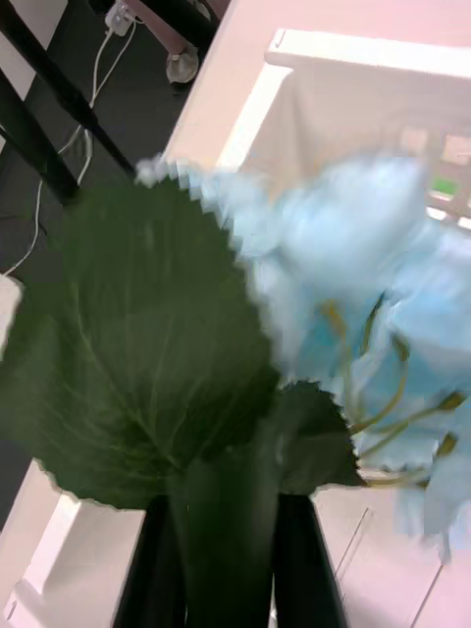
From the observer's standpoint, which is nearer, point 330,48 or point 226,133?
point 330,48

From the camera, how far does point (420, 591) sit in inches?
9.41

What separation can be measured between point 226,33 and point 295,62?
0.732ft

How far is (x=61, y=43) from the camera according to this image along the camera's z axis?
164.4 cm

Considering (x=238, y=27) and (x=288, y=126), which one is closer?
(x=288, y=126)

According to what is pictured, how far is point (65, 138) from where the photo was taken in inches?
58.84

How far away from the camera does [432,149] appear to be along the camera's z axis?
218mm

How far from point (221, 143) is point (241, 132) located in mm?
150

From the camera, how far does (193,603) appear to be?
2.93 inches

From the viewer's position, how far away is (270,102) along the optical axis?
0.706 feet

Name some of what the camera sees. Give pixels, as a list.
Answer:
- blue flower (344, 265)

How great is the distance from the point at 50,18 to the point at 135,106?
2.353 feet

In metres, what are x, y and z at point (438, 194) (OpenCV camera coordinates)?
(0.134, -0.079, 0.251)

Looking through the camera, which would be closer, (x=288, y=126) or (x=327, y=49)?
(x=327, y=49)

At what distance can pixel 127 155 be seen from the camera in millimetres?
1396

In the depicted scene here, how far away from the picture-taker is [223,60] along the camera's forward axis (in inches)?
14.66

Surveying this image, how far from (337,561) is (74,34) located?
2.067 meters

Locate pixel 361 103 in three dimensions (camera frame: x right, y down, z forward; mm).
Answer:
(71, -117, 211)
